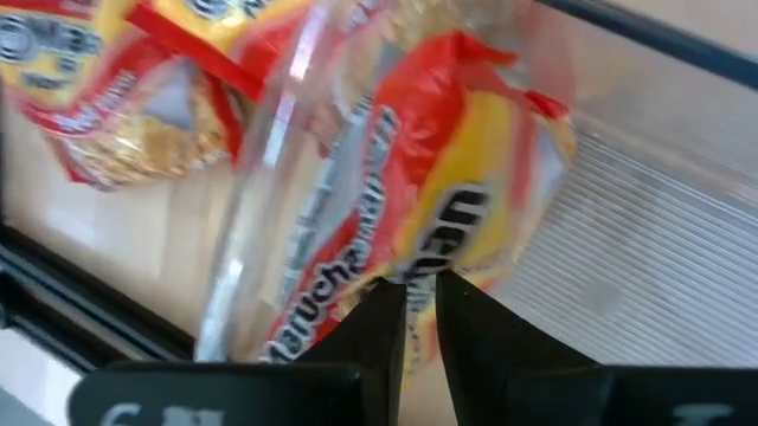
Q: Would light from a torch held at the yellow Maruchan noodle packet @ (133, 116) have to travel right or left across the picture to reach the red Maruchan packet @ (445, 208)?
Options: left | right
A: right
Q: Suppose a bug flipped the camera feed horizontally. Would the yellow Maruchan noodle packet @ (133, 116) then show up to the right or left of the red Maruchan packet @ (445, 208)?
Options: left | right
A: right
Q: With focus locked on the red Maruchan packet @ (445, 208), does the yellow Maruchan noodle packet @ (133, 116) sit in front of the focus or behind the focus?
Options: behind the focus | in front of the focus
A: behind the focus
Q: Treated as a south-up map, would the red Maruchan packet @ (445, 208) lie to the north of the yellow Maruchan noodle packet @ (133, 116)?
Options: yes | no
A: yes
